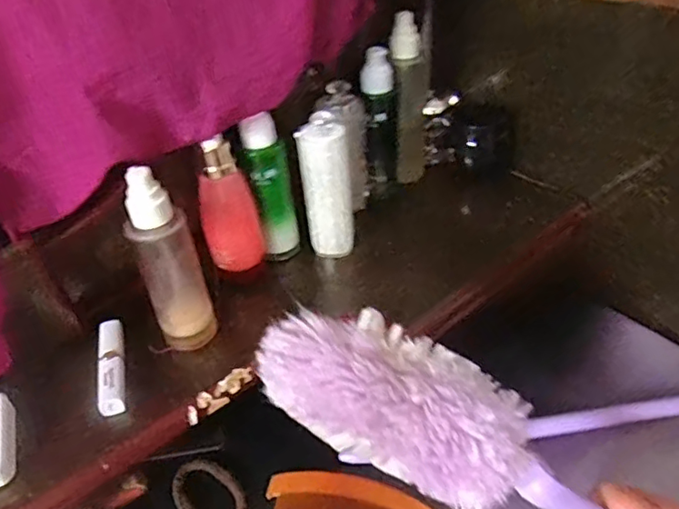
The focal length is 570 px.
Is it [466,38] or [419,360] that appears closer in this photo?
[419,360]

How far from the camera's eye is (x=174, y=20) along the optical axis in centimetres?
36.2

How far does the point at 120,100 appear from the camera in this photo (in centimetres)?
37.1

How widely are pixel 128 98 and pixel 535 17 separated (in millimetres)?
388

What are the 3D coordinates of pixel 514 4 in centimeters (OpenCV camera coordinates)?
(17.0, -24.4, 56.1)

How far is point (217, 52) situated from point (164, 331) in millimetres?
229

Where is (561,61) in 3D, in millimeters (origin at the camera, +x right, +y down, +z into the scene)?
(209, -182, 542)

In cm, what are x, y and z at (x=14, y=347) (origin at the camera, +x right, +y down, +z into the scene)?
(-24.5, 7.0, 43.2)

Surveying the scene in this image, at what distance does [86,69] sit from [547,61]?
0.415 meters

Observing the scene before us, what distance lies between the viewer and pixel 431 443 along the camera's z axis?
30.4 cm

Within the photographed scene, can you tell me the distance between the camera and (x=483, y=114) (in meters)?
0.641

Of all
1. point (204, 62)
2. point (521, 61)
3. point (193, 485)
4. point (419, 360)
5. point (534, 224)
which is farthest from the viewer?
point (534, 224)

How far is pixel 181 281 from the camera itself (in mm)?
454

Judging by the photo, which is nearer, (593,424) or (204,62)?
(204,62)

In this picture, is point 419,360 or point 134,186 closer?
point 419,360

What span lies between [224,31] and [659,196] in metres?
0.418

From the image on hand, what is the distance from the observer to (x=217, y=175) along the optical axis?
0.471m

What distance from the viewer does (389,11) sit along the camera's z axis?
0.553 metres

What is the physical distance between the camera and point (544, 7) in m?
0.535

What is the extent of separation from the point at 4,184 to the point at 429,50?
47.0cm

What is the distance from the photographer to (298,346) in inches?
11.65

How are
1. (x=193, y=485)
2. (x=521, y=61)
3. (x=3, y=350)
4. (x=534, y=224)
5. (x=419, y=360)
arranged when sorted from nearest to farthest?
1. (x=419, y=360)
2. (x=3, y=350)
3. (x=193, y=485)
4. (x=521, y=61)
5. (x=534, y=224)
